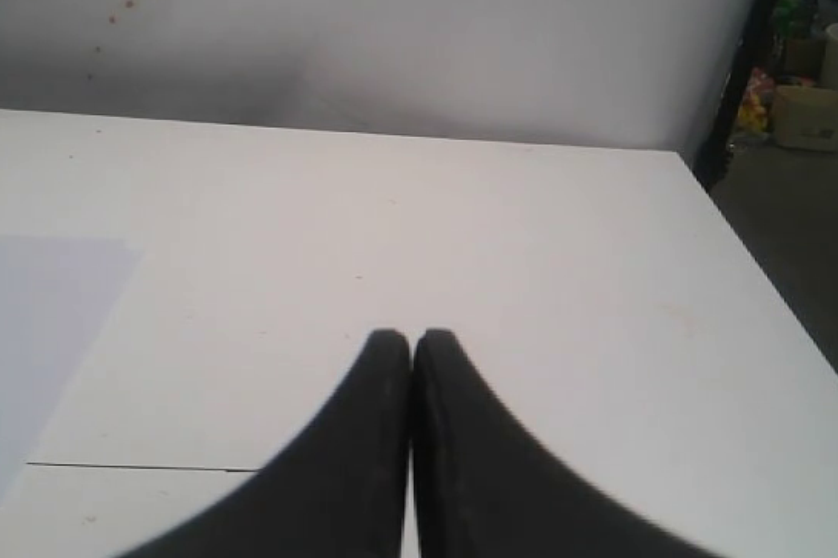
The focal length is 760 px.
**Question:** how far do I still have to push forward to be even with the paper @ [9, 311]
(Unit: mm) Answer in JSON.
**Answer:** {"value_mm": 310}

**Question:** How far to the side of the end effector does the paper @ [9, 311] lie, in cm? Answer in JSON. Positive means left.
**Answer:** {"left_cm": 23.2}

